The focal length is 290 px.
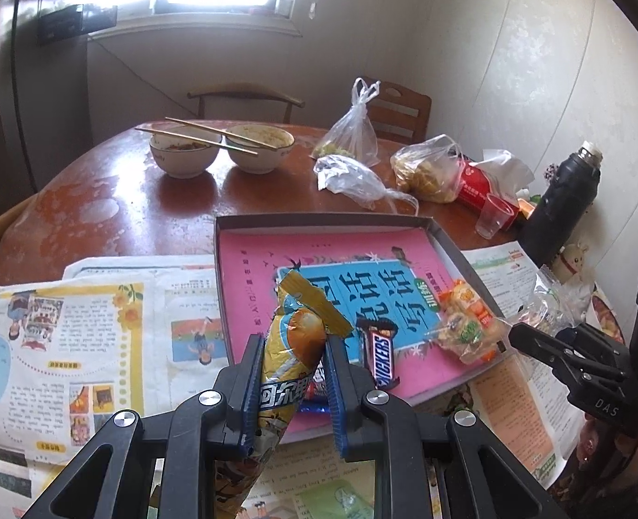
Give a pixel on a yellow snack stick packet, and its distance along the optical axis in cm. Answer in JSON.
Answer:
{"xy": [289, 360], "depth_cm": 10.0}

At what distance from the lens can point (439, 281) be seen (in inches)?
13.58

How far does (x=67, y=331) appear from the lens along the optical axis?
0.18 meters

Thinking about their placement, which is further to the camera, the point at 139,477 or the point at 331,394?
the point at 331,394

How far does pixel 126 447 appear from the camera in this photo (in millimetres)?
48

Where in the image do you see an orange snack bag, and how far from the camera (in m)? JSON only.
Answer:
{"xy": [464, 323], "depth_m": 0.261}

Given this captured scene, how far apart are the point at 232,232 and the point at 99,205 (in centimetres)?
21.3

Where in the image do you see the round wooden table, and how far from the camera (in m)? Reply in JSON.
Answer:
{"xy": [117, 193], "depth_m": 0.333}

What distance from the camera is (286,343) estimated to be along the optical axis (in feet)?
0.34

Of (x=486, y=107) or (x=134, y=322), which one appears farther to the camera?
(x=486, y=107)

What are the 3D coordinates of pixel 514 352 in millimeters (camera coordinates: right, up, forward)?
(156, -71, 180)

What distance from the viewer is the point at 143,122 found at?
96.9 centimetres

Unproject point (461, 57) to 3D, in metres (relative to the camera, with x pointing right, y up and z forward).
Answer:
(0.661, 0.906, 0.932)

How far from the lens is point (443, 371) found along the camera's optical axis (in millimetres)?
251

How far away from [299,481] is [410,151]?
22.44 inches

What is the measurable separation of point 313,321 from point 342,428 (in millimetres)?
49

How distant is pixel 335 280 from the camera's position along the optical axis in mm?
302

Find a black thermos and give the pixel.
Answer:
(566, 198)

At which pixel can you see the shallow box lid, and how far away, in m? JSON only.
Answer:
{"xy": [325, 220], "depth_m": 0.340}

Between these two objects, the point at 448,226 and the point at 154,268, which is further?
the point at 448,226

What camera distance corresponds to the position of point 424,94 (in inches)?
47.36

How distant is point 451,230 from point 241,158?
378mm
